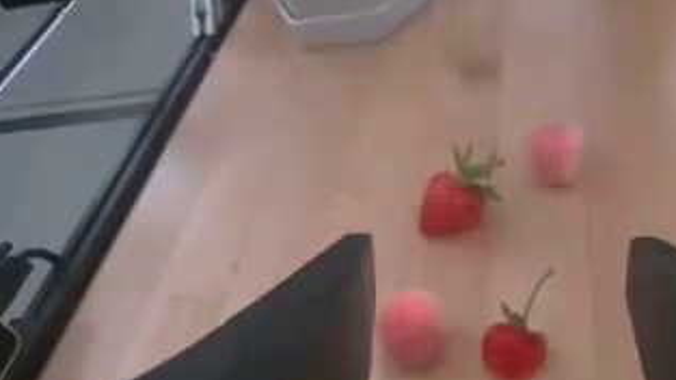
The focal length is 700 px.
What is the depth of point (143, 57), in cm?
241.9
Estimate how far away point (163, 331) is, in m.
0.367
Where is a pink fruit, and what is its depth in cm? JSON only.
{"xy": [558, 141], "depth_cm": 37.0}
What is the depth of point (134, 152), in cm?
48.9
